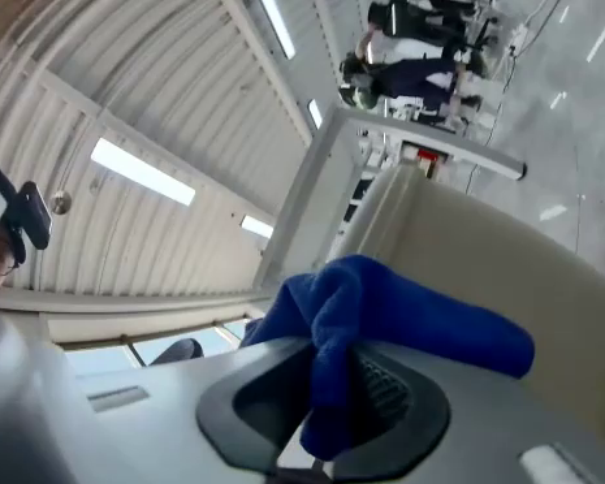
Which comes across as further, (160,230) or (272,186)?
(272,186)

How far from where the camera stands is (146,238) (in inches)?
85.01

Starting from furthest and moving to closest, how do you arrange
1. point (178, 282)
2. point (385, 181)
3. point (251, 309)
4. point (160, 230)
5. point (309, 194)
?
point (251, 309) > point (178, 282) > point (160, 230) > point (309, 194) > point (385, 181)

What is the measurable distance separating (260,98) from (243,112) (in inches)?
16.05

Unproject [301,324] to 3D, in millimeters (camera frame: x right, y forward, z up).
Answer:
(-1, 110, -48)

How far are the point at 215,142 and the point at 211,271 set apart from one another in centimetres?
211.9

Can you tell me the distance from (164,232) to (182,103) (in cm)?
158.4

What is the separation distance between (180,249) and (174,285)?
0.602 metres

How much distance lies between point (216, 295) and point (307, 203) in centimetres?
361.5

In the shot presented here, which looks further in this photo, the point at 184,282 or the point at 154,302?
the point at 184,282

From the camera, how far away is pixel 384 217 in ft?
0.457

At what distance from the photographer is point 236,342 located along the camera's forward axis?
3.265m

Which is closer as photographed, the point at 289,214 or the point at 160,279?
the point at 289,214

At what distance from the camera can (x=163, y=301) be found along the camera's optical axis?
2578 millimetres

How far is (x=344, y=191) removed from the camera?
1.099 m

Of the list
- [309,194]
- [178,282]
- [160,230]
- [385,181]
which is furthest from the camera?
[178,282]

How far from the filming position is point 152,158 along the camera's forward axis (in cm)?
178.8

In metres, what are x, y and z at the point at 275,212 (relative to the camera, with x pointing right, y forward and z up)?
(-0.616, 4.372, 0.652)

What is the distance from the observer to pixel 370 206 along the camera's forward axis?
0.490 ft

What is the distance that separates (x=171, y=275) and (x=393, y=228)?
3.270 m

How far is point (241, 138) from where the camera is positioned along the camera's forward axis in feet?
9.128

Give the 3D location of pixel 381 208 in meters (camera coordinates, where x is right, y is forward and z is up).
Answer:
(0.061, 0.143, 0.026)

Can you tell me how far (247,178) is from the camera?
3268 millimetres
